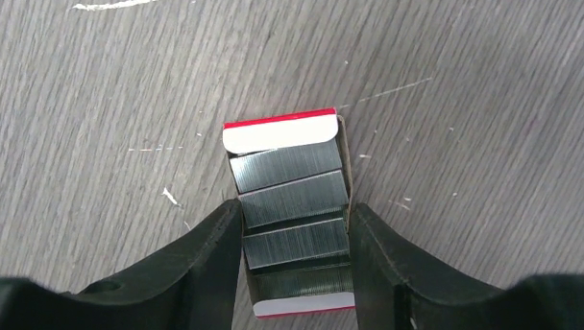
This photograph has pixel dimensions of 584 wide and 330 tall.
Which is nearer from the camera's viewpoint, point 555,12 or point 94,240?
point 555,12

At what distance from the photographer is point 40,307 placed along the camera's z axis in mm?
38

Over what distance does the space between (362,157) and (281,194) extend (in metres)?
0.032

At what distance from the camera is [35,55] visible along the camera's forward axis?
0.147m

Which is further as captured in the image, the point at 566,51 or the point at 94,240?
the point at 94,240

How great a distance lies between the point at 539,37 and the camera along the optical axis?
136 mm

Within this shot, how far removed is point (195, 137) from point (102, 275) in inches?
2.60

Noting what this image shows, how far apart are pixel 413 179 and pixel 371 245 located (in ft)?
0.180

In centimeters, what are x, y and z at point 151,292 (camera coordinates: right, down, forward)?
(-2.3, 2.1, 7.0)

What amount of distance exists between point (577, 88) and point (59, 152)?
185 millimetres

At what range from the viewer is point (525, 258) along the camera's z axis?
0.150m

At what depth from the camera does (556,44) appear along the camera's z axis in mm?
136

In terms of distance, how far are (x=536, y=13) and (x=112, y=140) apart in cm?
15.3

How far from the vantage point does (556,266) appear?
0.150 m

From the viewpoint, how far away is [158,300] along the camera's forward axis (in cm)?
6.3

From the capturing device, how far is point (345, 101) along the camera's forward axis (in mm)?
144

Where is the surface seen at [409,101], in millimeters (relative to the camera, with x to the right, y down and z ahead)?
(41, -22, 142)

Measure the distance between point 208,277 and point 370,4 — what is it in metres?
0.101

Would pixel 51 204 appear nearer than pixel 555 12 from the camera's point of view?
No

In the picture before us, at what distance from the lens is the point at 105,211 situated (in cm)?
15.6

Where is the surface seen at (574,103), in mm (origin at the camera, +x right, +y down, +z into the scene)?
(97, -21, 139)
